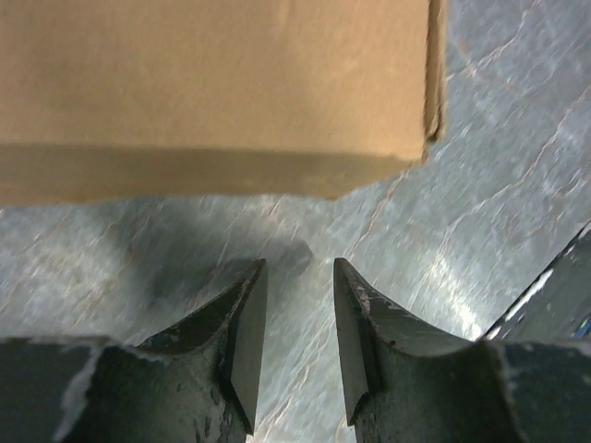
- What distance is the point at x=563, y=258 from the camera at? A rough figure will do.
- 0.24 m.
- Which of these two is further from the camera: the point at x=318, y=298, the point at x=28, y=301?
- The point at x=318, y=298.
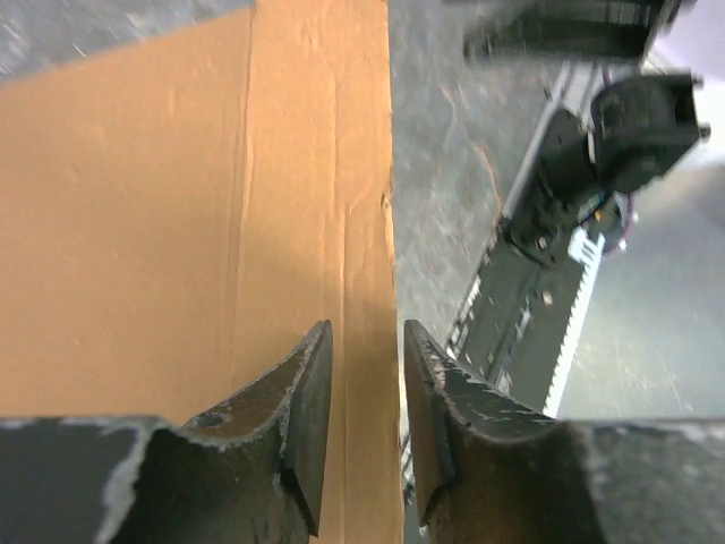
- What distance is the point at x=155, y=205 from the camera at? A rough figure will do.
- 0.19 m.
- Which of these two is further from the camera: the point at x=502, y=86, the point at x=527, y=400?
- The point at x=502, y=86.
